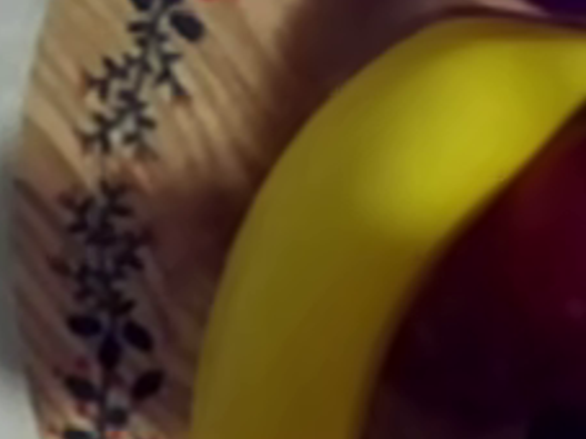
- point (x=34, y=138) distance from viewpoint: 20.1 cm
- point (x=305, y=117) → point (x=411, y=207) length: 3.8 cm
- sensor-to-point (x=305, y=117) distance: 19.3 cm
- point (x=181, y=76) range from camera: 19.5 cm
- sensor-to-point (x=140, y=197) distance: 19.9 cm
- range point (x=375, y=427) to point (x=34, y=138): 9.1 cm
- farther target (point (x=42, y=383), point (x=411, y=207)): Point (x=42, y=383)
